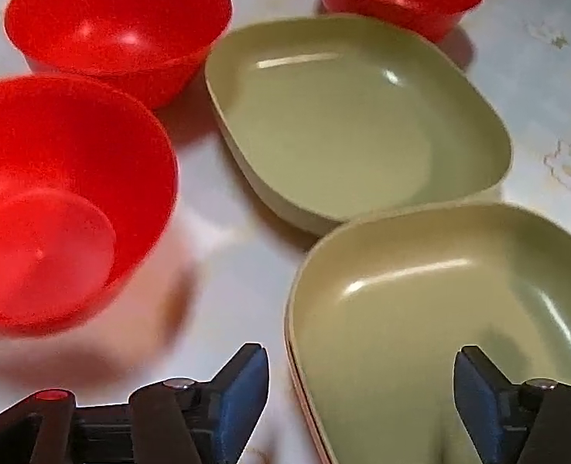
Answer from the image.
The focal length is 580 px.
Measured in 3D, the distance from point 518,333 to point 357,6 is 21 centimeters.
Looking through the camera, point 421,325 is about 20 centimeters away.
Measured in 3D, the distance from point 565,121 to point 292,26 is 19 centimeters.
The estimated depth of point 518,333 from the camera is 20 centimeters.
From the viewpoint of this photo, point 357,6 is 31 centimeters away.
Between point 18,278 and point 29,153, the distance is 5 centimeters.
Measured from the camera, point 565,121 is 34 centimeters away.
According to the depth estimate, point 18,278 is 20 centimeters from the camera.
